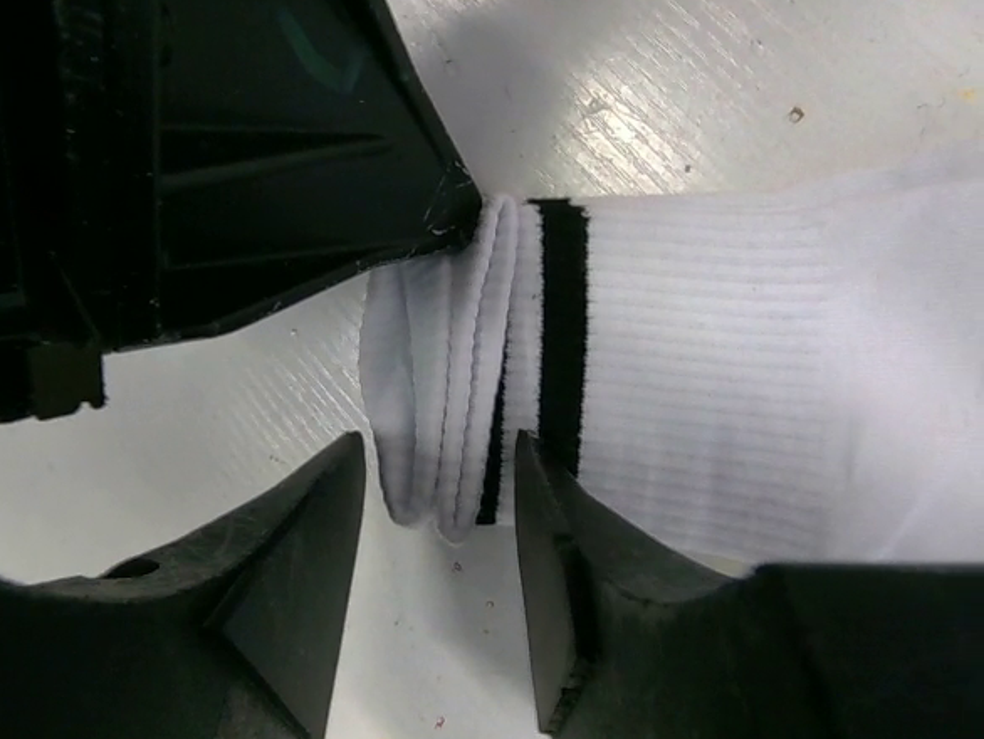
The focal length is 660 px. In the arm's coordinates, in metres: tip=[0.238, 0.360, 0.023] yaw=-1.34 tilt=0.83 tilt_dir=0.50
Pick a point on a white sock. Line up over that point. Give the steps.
White sock: pixel (716, 343)
Spot straight below the gripper: (436, 453)
Offset right in the picture ≈ 0.059 m
Offset up in the picture ≈ 0.025 m
Picture right, in the arm's axes = (cos(yaw), sin(yaw)) = (cos(-1.34), sin(-1.34)) = (0.229, -0.973)
Picture up, in the arm's axes = (-sin(yaw), cos(yaw)) = (0.973, 0.229)
Move = offset right * picture right + offset up * picture up = 0.059 * (0.229, -0.973) + 0.025 * (0.973, 0.229) = (0.038, -0.052) m
Goal = tip + move = (0.238, 0.360) + (0.038, -0.052) = (0.276, 0.308) m
Distance to move = sqrt(0.038^2 + (-0.052)^2) = 0.064 m
Lined up before moving (within 0.02 m)? 0.064 >= 0.02, so no
